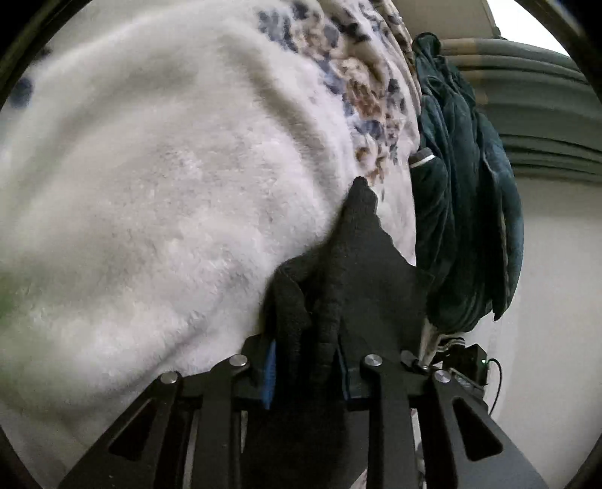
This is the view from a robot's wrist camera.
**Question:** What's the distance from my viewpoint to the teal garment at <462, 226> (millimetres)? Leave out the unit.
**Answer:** 352

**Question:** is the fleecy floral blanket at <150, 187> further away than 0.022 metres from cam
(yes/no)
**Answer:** yes

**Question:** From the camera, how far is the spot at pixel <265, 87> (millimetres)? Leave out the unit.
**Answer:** 78

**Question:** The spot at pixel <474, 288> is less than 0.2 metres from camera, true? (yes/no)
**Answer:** no

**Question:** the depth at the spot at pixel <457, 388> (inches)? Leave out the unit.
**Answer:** 2.1

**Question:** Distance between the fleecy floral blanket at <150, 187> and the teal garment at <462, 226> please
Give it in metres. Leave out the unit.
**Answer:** 0.456

